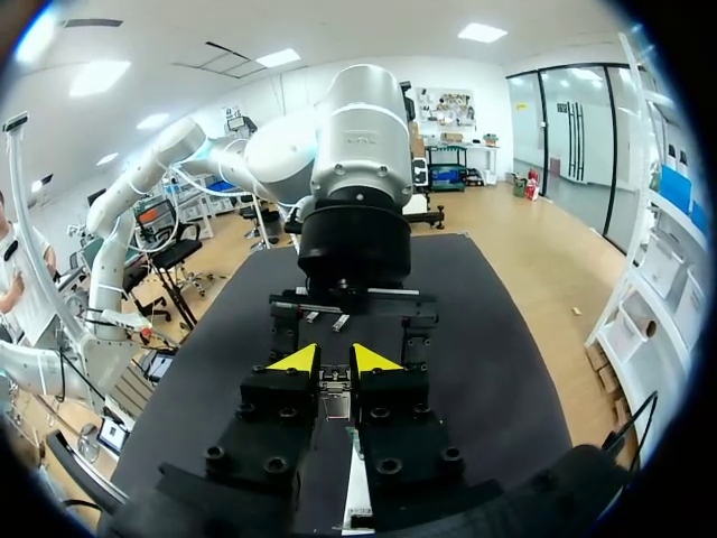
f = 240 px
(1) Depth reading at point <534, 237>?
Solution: I'd say 1.83 meters.
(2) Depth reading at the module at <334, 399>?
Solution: I'd say 0.10 meters.
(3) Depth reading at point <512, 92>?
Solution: I'd say 2.53 meters.
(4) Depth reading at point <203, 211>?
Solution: I'd say 3.36 meters.
